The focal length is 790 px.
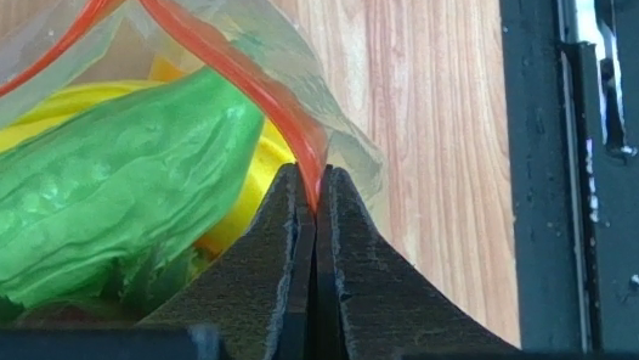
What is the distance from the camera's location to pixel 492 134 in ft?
1.277

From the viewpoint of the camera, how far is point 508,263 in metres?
0.388

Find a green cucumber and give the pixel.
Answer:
[61, 193]

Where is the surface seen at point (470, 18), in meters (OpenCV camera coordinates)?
(0.076, -0.082, 0.392)

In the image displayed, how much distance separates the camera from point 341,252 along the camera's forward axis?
0.102m

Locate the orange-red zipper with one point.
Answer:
[233, 76]

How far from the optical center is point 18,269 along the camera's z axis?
17.3 centimetres

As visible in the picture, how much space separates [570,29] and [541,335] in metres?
0.154

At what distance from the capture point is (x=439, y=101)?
388 millimetres

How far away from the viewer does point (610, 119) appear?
1.298 ft

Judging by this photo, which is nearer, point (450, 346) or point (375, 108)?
point (450, 346)

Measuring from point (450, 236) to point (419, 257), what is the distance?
0.018 metres

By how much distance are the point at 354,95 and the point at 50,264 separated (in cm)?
23.1

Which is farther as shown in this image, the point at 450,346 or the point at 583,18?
the point at 583,18

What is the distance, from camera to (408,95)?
1.267 ft

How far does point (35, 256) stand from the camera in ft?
0.565

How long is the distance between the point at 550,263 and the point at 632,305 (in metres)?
0.043

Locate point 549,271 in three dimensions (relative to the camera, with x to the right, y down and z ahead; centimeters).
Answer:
(11.4, 4.4, 39.7)
